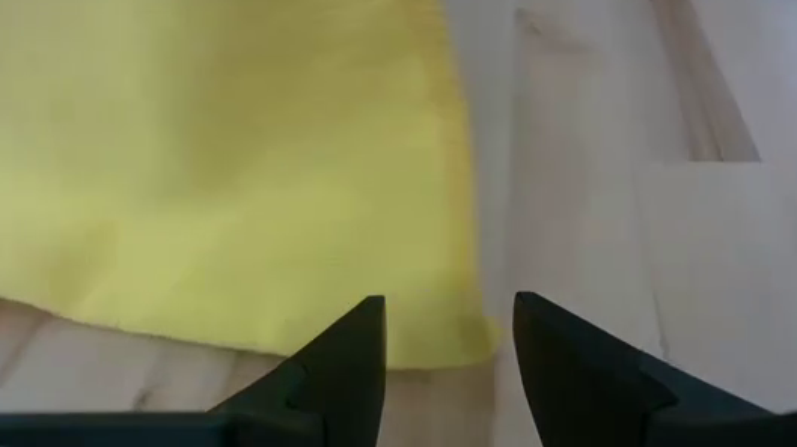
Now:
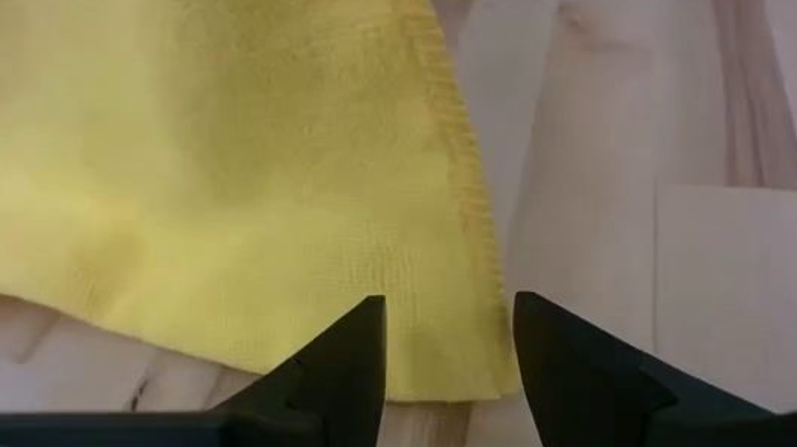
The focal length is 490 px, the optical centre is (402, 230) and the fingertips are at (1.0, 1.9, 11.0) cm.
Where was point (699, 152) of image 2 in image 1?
[663, 136]
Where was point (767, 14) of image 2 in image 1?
[698, 15]
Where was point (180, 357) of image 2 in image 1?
[160, 343]
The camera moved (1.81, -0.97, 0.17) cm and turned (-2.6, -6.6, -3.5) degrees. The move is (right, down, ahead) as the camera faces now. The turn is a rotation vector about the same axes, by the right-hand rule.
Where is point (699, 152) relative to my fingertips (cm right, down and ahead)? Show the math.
In image 1: (663, 136)
Lens distortion: small
With the camera's turn undone = (663, 136) rotated by (2.6, 6.6, 3.5) degrees = (750, 124)
Shift in x = 750 - 699 = 51 px
Pixels from centre = 750 - 402 = 348 px
Depth = (focal length · move right - pixels from centre · move ahead) / shift = (490 · 1.81 - 348 · 0.17) / 51 = (886.9 - 59.16) / 51 = 827.74 / 51 = 16.2 cm
Right of the camera ≈ 10.0 cm
Down from the camera ≈ -2.6 cm
From the fingertips = (right, down, depth) - fingertips = (10.0, -2.6, 16.2) - (1.0, 1.9, 11.0) = (9.0, -4.5, 5.2) cm
Between the fingers? no
